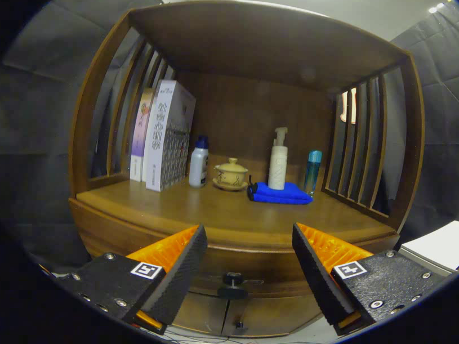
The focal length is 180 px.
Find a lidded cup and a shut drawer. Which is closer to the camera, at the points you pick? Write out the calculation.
Lidded cup: at (231, 173), depth ≈ 40.4 cm
Shut drawer: at (244, 271), depth ≈ 17.4 cm
Comparison: 17.4 < 40.4
Closer: shut drawer
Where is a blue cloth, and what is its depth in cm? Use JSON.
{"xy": [279, 193], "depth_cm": 37.3}
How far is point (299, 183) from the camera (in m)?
0.524
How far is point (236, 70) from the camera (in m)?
0.465
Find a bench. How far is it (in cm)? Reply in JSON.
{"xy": [232, 214], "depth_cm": 28.0}
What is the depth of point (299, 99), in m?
0.528
